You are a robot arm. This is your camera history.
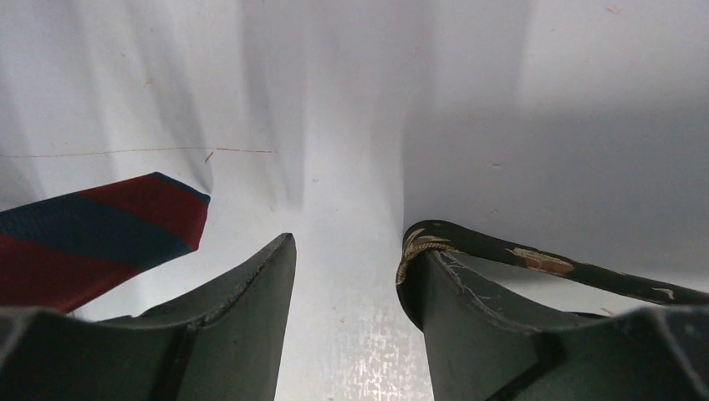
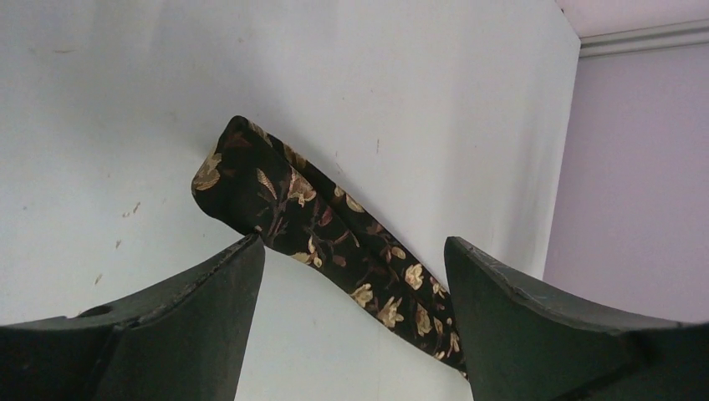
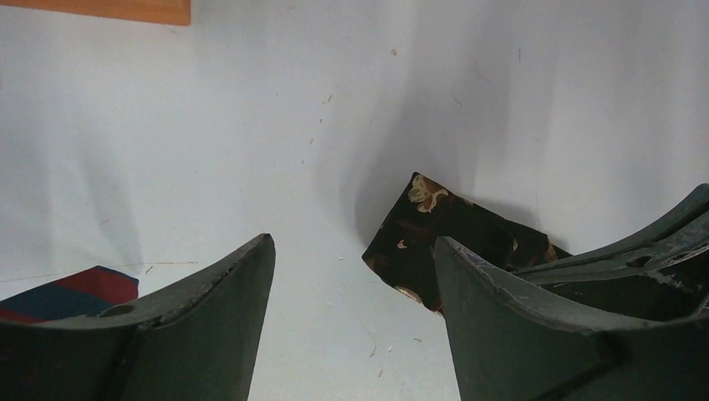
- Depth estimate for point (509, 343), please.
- 7.8 centimeters
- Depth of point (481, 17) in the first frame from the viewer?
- 12.8 centimeters
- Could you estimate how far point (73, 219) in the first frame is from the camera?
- 10.8 centimeters
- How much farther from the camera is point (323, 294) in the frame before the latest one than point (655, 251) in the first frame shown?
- 8.1 centimeters
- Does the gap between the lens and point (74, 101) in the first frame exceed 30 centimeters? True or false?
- False
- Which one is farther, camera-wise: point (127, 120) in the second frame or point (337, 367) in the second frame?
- Point (337, 367) in the second frame
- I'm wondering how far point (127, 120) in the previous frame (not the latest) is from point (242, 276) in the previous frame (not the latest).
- 8.0 centimeters
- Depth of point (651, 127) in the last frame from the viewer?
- 32.2 centimeters
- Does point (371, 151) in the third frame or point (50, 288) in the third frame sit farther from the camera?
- Point (371, 151) in the third frame
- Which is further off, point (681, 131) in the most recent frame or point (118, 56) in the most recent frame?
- Point (681, 131) in the most recent frame
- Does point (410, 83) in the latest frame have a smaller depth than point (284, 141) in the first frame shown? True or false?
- False
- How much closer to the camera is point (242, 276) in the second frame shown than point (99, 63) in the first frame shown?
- 2.4 centimeters
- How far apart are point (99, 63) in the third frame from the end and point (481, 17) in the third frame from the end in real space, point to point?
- 15.2 centimeters
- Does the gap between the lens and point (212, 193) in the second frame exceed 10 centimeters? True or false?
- True
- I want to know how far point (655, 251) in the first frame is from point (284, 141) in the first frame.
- 16.6 centimeters
